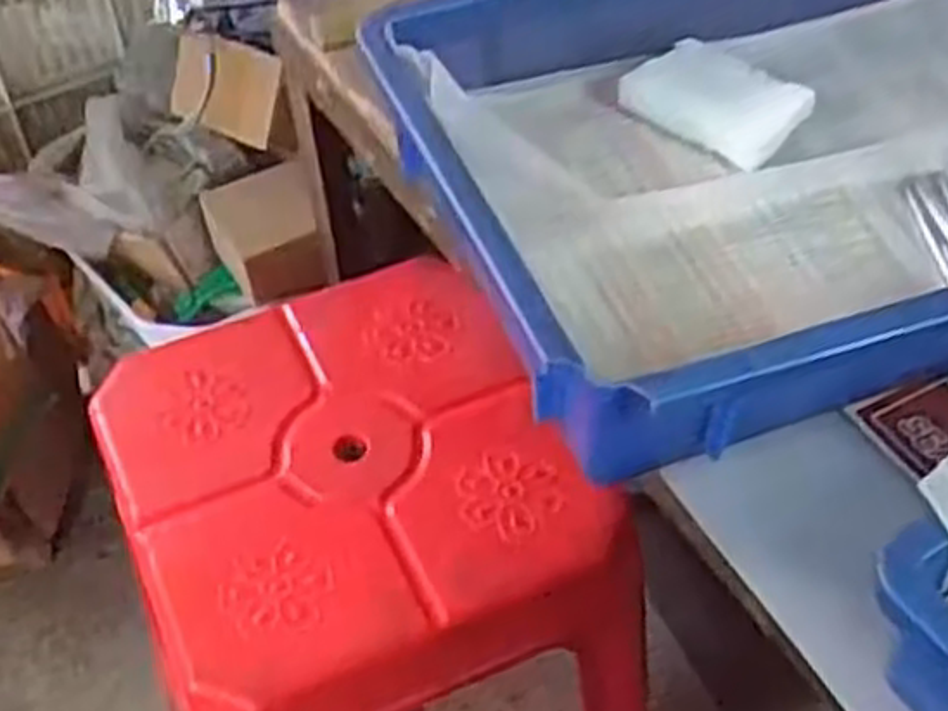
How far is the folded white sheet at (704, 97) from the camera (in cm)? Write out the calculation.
Edge pixels: (637, 66), (786, 140)
True size ~ 9.0 cm
Size in pixels = sqrt((786 - 637)**2 + (140 - 66)**2) = 166 px
Focal length ~ 1140 px
Distance = focal length * true size / size in pixels = 1140 * 9.0 / 166 = 61.8 cm
